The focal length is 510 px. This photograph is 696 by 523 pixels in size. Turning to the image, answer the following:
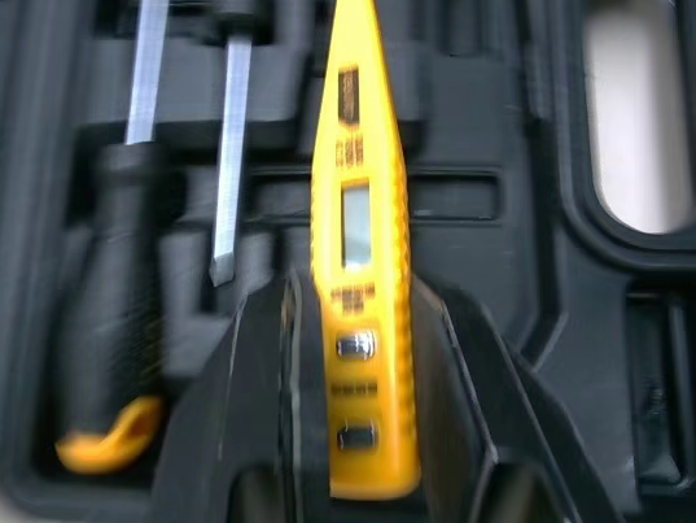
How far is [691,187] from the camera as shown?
133mm

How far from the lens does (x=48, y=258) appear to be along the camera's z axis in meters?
0.121

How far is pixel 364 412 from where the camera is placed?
3.40 inches

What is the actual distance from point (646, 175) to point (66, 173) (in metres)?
0.161

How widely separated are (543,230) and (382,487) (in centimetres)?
7.6

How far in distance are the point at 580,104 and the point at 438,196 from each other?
42 mm

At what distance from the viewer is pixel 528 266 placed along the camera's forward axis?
0.127m

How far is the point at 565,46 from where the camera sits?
0.134m

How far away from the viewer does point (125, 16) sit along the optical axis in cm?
14.5

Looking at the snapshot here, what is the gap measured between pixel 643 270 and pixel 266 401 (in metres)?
0.104

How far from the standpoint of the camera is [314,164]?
4.12 inches

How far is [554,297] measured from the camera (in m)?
0.124

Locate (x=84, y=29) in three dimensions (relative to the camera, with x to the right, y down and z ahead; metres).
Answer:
(-0.071, -0.063, 0.136)

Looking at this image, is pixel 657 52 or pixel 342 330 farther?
pixel 657 52

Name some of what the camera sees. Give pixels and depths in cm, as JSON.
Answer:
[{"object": "yellow tester pen", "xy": [362, 217], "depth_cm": 9.6}]

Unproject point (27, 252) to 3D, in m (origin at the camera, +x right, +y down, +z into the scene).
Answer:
(-0.078, -0.002, 0.121)

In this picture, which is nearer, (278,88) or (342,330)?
(342,330)

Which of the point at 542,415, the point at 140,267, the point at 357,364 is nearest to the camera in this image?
the point at 542,415
